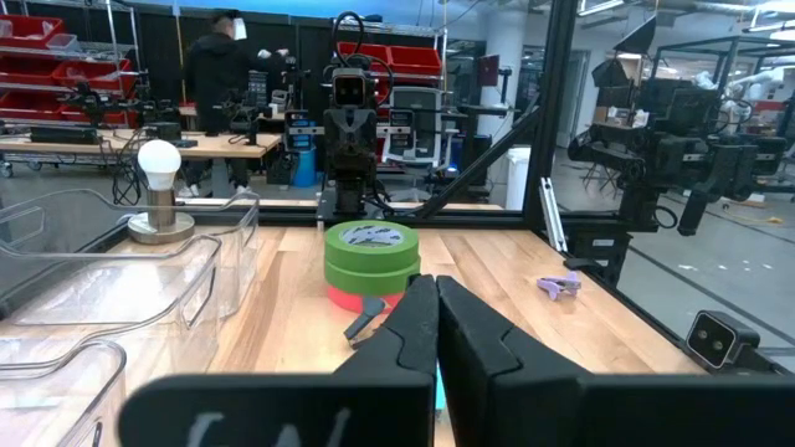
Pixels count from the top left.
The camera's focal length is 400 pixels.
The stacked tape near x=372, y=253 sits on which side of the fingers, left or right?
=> left
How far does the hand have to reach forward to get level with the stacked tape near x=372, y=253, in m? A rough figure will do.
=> 0.32m
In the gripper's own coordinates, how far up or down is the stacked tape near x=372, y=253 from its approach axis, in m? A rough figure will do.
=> 0.13m down
